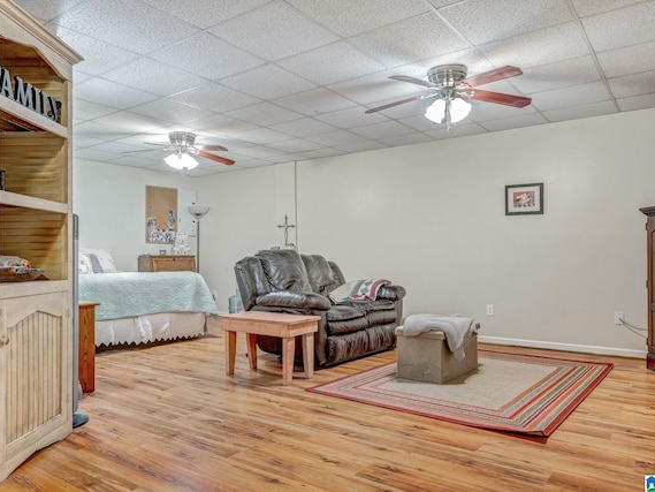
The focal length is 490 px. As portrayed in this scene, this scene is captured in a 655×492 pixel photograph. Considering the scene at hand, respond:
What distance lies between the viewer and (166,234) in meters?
7.80

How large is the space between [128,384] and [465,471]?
2630 millimetres

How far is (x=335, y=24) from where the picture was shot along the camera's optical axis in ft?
9.73

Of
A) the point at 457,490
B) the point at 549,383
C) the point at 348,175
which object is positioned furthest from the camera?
the point at 348,175

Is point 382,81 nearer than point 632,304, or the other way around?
point 382,81

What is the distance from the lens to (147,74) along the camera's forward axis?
3.71m

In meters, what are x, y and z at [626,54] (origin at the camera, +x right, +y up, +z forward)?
(2.07, 1.32, 3.43)

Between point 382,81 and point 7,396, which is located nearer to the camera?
point 7,396

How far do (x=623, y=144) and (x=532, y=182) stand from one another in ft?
2.91

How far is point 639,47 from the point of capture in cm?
332

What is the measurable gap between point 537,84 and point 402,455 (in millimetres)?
3173

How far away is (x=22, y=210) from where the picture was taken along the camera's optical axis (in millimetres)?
2523

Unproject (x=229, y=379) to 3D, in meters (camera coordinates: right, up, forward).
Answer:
(-0.77, -1.05, 3.85)

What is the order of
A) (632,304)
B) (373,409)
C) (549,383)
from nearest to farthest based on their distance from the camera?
(373,409) < (549,383) < (632,304)

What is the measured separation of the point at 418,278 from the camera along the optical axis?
605cm

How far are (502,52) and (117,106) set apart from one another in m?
3.31

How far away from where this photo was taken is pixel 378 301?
513 cm

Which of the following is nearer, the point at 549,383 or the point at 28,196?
the point at 28,196

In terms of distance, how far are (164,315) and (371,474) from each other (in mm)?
3932

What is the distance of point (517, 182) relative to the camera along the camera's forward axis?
213 inches

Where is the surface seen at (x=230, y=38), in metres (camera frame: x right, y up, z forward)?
(-0.62, 1.32, 3.13)

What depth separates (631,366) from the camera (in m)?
4.29

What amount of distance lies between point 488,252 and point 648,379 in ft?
6.85
